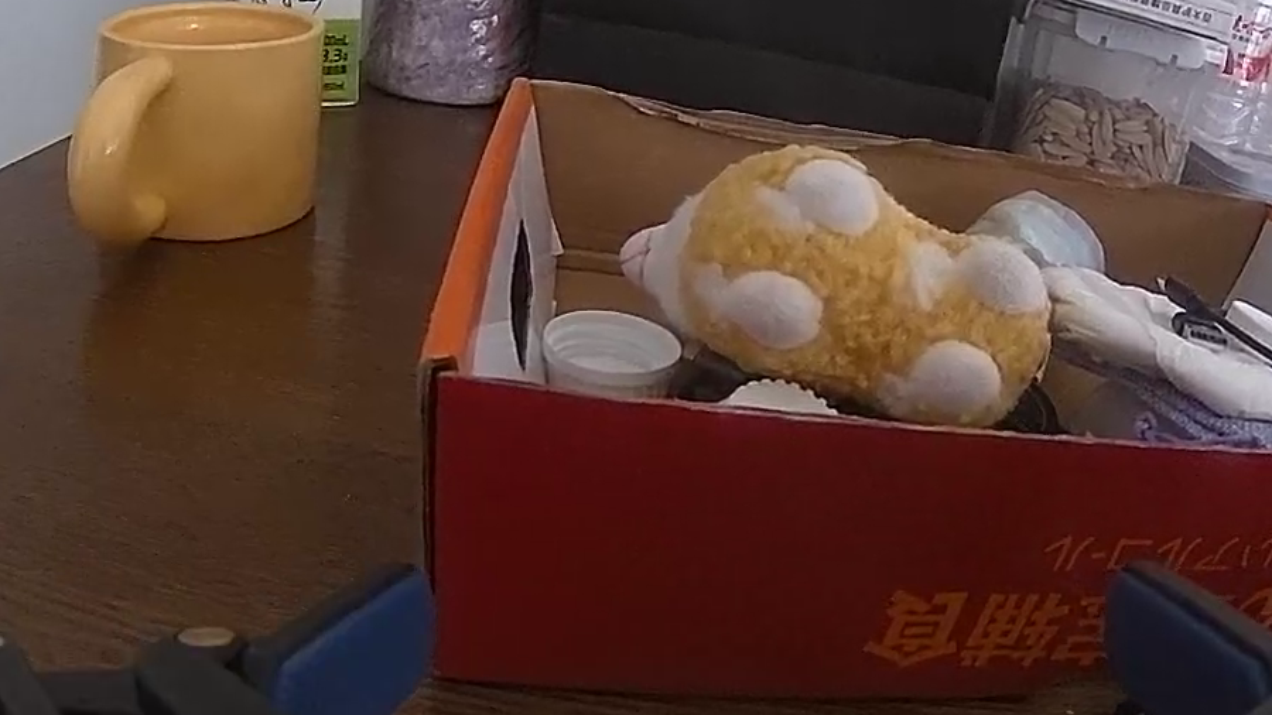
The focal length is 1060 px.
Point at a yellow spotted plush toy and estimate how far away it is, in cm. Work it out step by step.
Pixel: (850, 288)
Edges: (684, 203), (1028, 387)
Size in pixels = sqrt((1028 - 684)^2 + (387 - 203)^2) = 390 px
Physical size: about 10.2 cm
Distance from the camera = focal length * physical size / size in pixels = 1060 * 10.2 / 390 = 27.7 cm
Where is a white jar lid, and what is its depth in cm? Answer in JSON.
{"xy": [612, 348], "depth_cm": 30.9}
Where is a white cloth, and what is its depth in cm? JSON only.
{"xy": [1189, 359], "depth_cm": 26.1}
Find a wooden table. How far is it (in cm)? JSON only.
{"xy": [2, 444], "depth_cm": 22.5}
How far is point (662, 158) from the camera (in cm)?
38.6
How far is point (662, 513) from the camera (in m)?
0.181
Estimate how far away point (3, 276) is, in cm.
30.4
